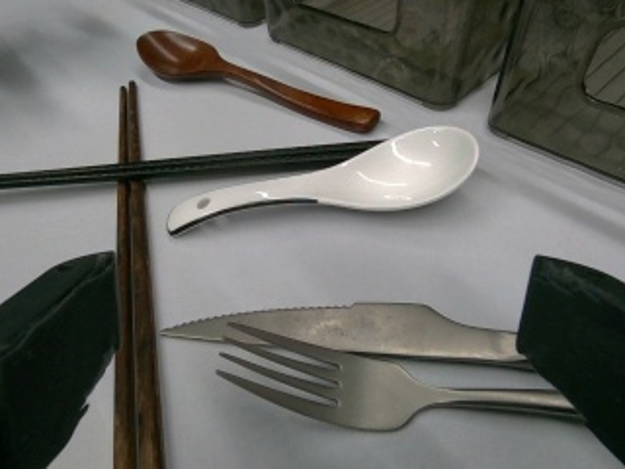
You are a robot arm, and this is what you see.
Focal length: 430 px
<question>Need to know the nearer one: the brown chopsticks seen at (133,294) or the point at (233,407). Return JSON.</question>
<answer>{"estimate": "point at (233,407)"}</answer>
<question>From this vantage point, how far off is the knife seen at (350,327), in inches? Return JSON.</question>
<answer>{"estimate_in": 5.9}</answer>
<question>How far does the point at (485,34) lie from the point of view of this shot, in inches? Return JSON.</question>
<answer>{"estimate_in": 8.4}</answer>
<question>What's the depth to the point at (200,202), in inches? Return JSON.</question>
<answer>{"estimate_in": 7.2}</answer>
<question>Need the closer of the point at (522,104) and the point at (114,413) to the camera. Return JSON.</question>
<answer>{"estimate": "point at (114,413)"}</answer>
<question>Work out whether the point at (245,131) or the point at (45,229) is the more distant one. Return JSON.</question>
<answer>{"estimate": "point at (245,131)"}</answer>
